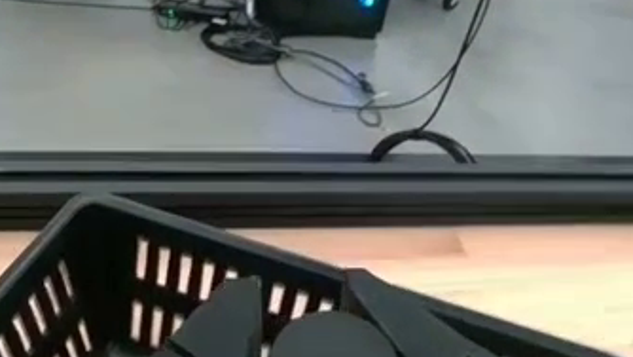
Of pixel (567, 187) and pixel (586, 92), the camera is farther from pixel (586, 92).
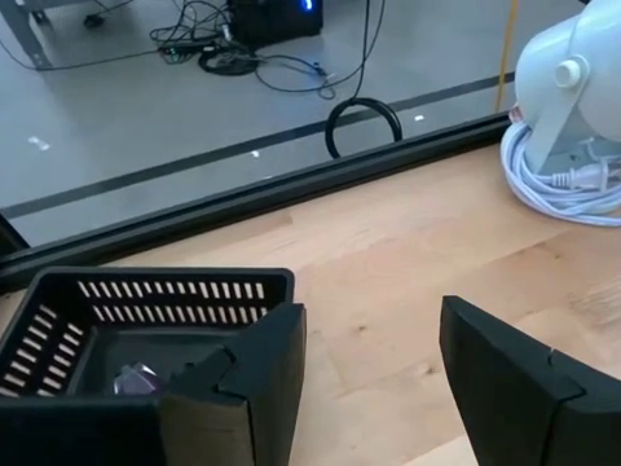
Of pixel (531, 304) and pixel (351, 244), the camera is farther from pixel (351, 244).
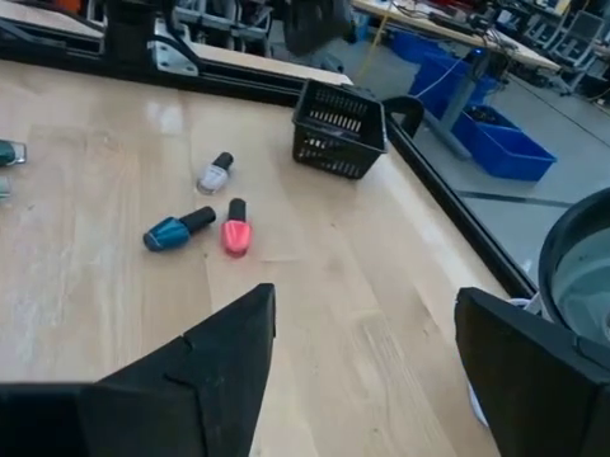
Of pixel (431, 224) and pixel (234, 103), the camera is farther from pixel (234, 103).
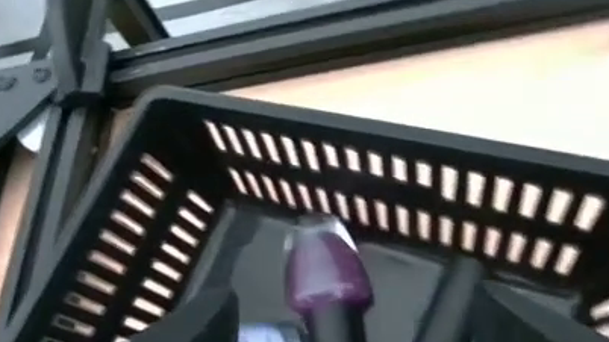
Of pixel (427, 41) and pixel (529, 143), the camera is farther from pixel (427, 41).
